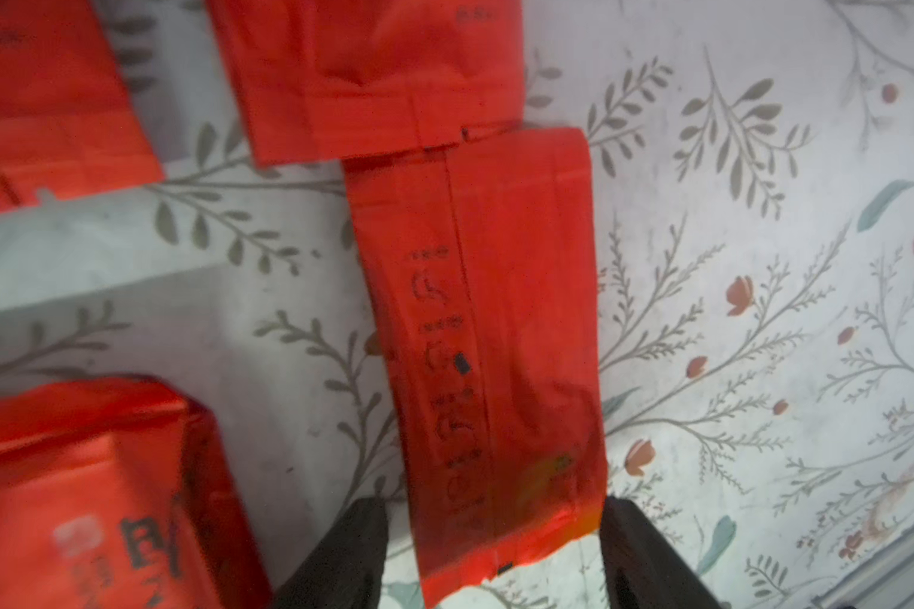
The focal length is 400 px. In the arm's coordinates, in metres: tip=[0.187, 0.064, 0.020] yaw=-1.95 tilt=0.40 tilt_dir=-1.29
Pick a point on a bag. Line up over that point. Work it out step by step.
Bag: at (474, 216)
Going straight down, the gripper lands at: (493, 521)
Error right in the image ≈ -0.004 m
Error up in the image ≈ 0.067 m
Image right, in the arm's axes = (cos(yaw), sin(yaw)) = (cos(-1.95), sin(-1.95)) = (-0.370, -0.929)
Image up, in the arm's axes = (-sin(yaw), cos(yaw)) = (0.929, -0.370)
Move = error right × image right + error up × image up = -0.004 × (-0.370, -0.929) + 0.067 × (0.929, -0.370) = (0.064, -0.021) m
Target = tip + move = (0.187, 0.064) + (0.064, -0.021) = (0.251, 0.043) m
Distance to move = √(0.064² + (-0.021)²) = 0.067 m
Lined up already (within 0.02 m)? 0.067 ≥ 0.02, so no
